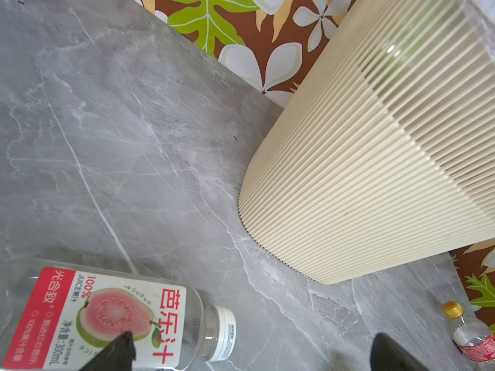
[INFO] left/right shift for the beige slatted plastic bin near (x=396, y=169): right by 11cm
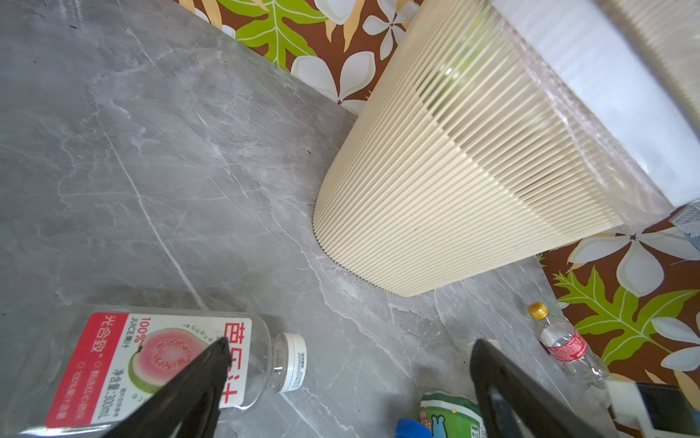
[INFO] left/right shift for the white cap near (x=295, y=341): left by 4cm
